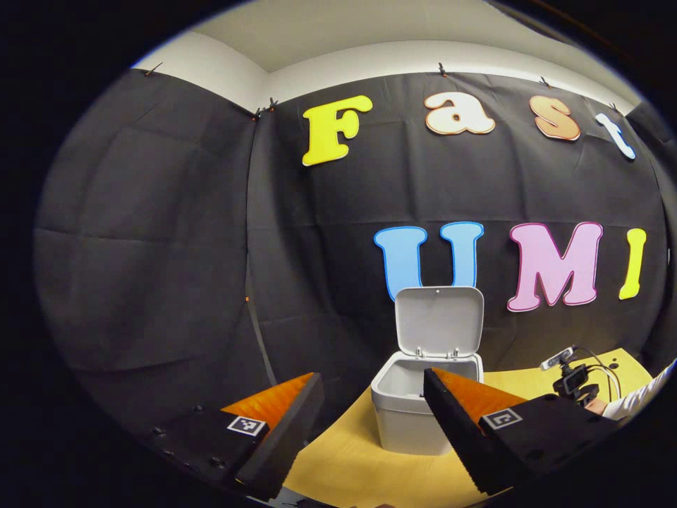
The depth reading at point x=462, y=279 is 24 in.
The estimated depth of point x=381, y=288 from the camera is 30 in.
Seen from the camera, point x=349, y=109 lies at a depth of 29 in.
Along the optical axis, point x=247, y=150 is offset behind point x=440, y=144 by 8 in.
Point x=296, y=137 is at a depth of 32 in.
